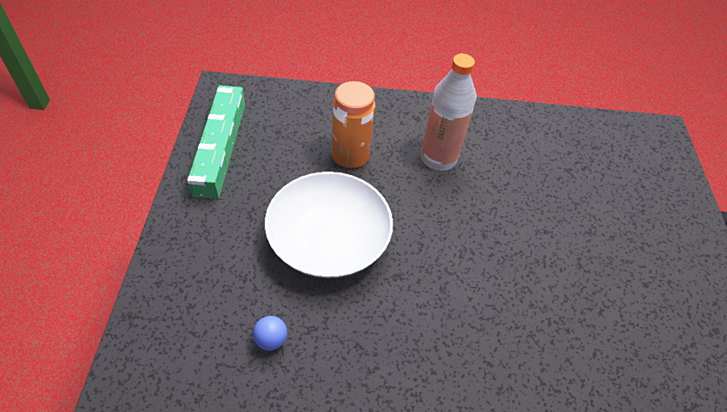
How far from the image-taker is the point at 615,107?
243.3 centimetres

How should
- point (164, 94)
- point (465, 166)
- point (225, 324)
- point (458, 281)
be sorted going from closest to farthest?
1. point (225, 324)
2. point (458, 281)
3. point (465, 166)
4. point (164, 94)

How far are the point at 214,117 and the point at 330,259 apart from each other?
314mm

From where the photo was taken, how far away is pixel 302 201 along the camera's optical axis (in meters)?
0.837

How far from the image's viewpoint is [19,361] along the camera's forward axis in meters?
1.594

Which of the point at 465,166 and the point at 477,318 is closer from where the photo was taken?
the point at 477,318

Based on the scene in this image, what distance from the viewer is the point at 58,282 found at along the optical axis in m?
1.752

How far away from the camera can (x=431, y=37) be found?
2.653 m

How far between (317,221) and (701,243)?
0.599m

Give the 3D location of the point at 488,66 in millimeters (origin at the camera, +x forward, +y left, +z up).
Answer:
(2548, -576, 643)

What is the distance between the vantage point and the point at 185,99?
2285mm

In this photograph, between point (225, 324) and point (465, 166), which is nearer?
point (225, 324)

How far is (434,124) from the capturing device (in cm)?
84.9

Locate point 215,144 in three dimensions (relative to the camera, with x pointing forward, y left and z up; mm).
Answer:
(864, 232, 96)

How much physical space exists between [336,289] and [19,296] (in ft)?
4.623

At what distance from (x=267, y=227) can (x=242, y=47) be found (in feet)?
6.375

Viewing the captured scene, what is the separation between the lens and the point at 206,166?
83.7 cm
